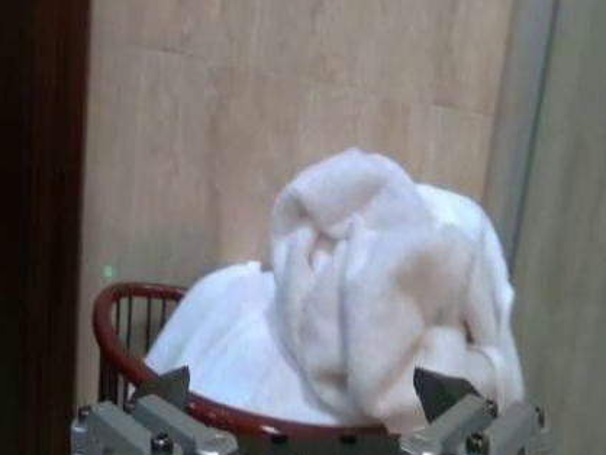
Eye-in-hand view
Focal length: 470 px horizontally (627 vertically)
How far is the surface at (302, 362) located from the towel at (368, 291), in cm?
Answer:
8.0
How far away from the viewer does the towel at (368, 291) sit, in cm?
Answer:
34.7
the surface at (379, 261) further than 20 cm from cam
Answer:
yes
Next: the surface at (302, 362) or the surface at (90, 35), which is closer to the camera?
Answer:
surface at (302, 362)
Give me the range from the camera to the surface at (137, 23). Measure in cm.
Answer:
50.8
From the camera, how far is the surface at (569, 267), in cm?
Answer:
53.1
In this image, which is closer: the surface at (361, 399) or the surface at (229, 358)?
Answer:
surface at (361, 399)
